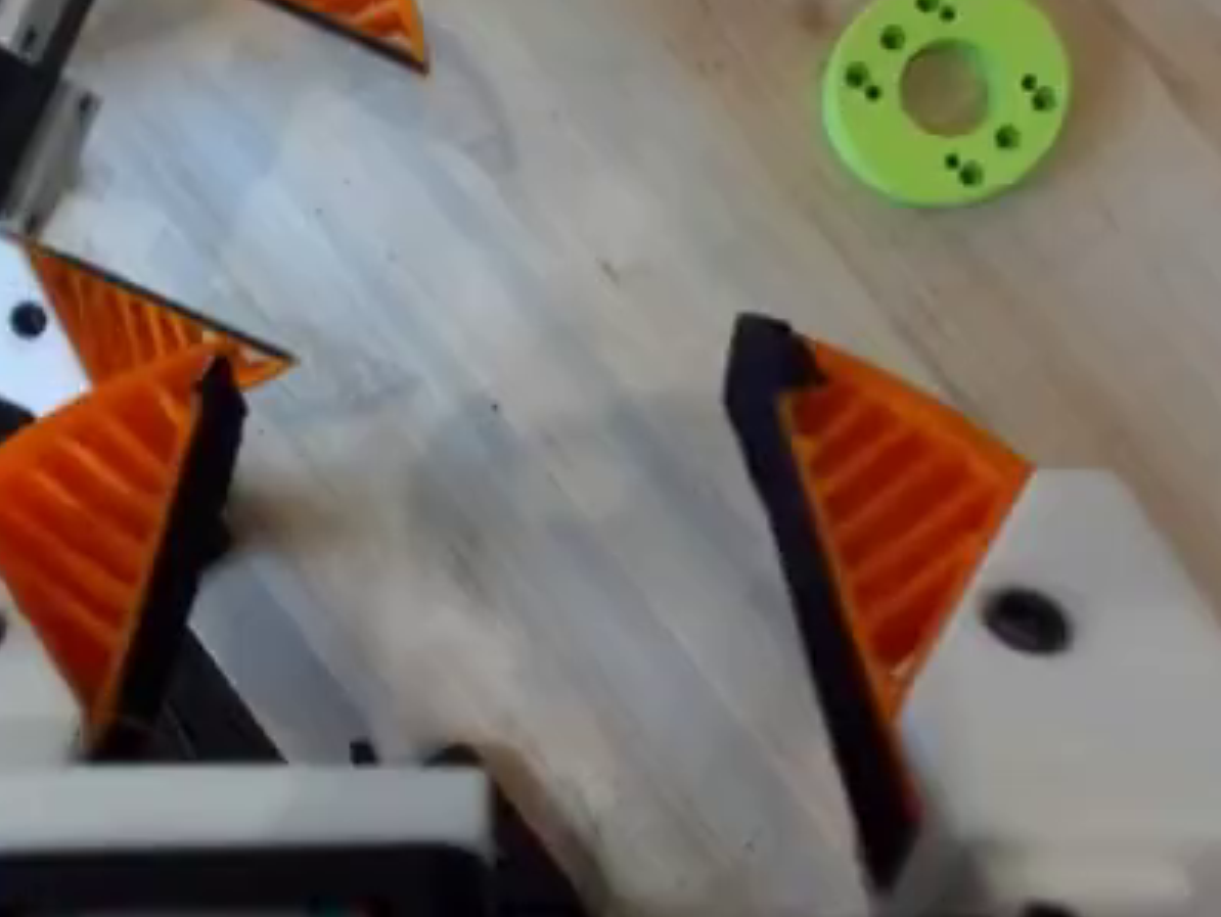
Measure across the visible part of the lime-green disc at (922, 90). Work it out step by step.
Real size ≈ 9.3 cm
Edges: (823, 90), (1069, 90)
Size in pixels = 1069 - 823 = 246 px
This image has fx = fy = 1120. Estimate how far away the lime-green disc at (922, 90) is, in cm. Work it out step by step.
Distance = focal length · real size / size in pixels = 1120 · 9.3 / 246 = 42.3 cm
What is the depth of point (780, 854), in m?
0.453
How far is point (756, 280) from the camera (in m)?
0.464
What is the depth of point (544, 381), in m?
0.471
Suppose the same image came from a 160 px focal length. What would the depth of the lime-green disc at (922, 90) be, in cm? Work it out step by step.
Distance = focal length · real size / size in pixels = 160 · 9.3 / 246 = 6.0 cm
